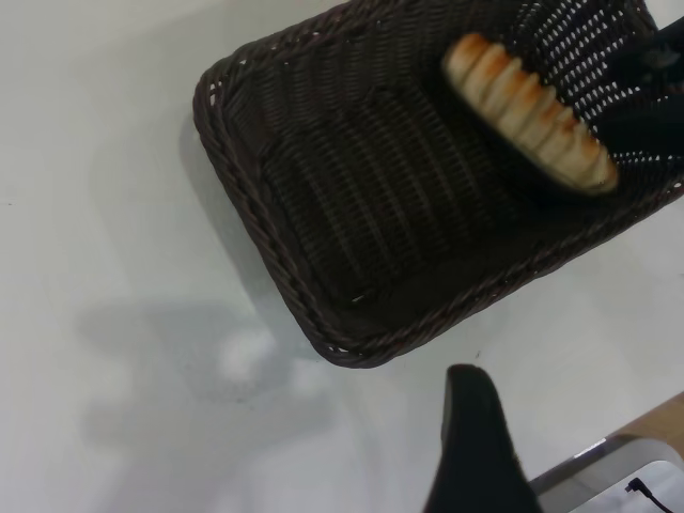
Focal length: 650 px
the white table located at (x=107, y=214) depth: 45 centimetres
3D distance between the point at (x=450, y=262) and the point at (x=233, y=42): 23 centimetres
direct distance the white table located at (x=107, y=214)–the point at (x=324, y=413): 21 centimetres
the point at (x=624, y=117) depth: 46 centimetres
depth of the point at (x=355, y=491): 47 centimetres
